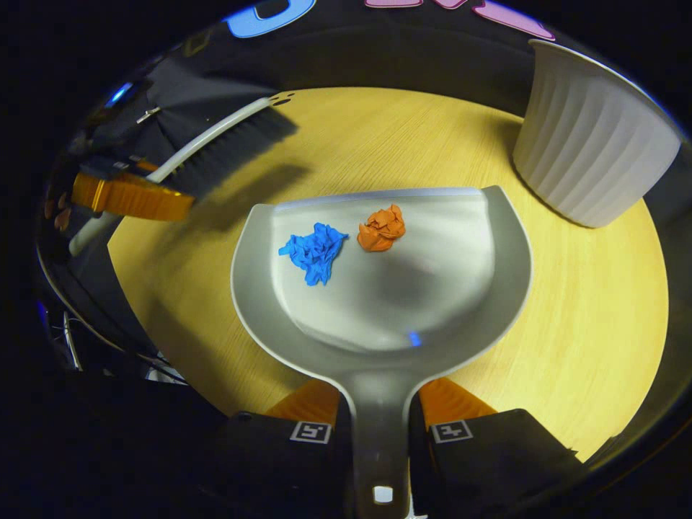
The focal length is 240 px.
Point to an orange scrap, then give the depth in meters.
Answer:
(382, 228), 0.165 meters

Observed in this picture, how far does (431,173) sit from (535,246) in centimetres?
13.1

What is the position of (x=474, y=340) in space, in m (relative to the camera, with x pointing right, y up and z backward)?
(0.070, -0.051, -0.105)

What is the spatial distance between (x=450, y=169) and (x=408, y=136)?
0.281ft

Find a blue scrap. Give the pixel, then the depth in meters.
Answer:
(312,249), 0.176 meters

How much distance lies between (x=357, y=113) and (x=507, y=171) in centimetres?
24.6

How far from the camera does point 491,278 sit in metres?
0.133

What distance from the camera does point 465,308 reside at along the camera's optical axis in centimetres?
13.3

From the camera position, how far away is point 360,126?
0.274 metres

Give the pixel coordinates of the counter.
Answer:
[600, 310]

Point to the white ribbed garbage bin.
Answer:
(590, 151)

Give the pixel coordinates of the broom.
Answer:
(218, 148)

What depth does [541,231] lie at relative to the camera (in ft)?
0.512

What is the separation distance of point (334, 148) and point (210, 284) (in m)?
0.226

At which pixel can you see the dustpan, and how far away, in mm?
(380, 317), 148 mm

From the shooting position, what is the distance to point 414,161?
0.221m

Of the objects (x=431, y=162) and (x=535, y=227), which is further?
(x=431, y=162)

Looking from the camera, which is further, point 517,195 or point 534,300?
point 517,195

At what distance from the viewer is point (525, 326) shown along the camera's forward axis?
4.95 inches

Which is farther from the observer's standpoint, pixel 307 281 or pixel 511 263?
pixel 307 281

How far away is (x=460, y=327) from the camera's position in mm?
128

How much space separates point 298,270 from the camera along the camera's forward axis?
17.5cm

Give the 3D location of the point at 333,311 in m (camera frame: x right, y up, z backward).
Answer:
(-0.009, -0.041, -0.157)
